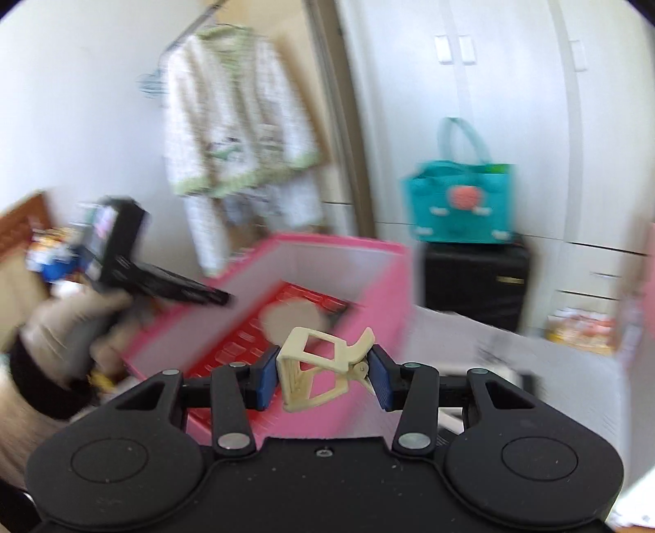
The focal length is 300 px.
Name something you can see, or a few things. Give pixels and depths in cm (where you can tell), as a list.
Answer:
- cream clip [317, 369]
- pink box [336, 254]: 41.4 cm

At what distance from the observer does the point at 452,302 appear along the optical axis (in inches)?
33.75

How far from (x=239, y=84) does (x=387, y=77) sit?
522mm

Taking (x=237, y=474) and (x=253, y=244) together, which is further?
(x=253, y=244)

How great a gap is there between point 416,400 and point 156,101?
171.7 cm

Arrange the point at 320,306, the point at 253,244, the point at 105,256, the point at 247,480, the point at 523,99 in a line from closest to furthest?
the point at 247,480 < the point at 105,256 < the point at 320,306 < the point at 523,99 < the point at 253,244

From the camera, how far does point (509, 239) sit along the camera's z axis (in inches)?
28.70

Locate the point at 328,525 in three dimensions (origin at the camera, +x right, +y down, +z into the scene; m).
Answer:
(0.001, 0.038, 0.037)

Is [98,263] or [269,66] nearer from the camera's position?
[98,263]

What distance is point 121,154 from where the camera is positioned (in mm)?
1150

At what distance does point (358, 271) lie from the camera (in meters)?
0.406

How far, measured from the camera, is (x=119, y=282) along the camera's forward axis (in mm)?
233

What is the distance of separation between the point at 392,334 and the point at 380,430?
0.110 m

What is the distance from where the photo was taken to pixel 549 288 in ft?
2.843

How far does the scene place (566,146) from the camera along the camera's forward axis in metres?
0.614

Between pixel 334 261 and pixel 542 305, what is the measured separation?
3.080 feet

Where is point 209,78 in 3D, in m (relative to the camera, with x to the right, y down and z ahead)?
(-0.389, -0.707, 0.820)

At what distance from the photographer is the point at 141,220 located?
0.770 ft
